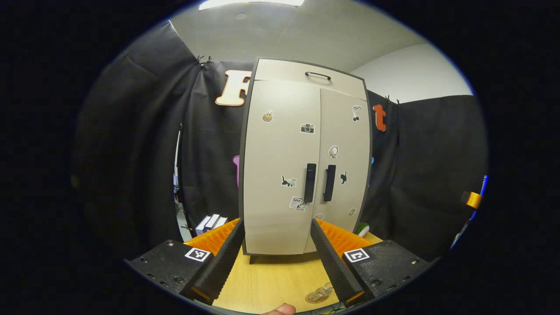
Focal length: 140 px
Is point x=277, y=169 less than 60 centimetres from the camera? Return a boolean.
True
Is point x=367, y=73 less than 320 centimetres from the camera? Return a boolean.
True
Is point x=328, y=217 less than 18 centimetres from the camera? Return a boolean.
False
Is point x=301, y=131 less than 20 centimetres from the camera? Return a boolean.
False
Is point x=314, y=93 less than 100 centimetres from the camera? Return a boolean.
True
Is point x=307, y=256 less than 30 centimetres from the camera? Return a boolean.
False
